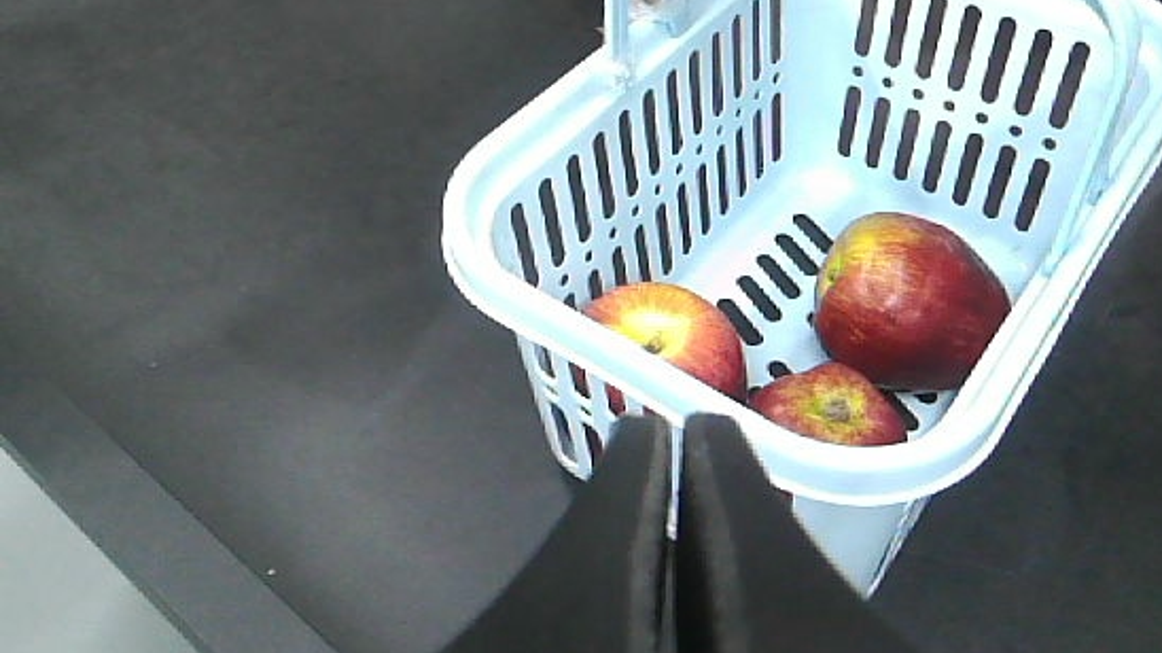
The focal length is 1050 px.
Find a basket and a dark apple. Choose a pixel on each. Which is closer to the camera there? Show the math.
Basket: pixel (898, 45), depth ≈ 52.3 cm
Dark apple: pixel (671, 321), depth ≈ 41.7 cm
Depths: 41.7 < 52.3
Closer: dark apple
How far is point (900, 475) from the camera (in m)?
0.283
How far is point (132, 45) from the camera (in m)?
0.670
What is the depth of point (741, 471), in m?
0.101
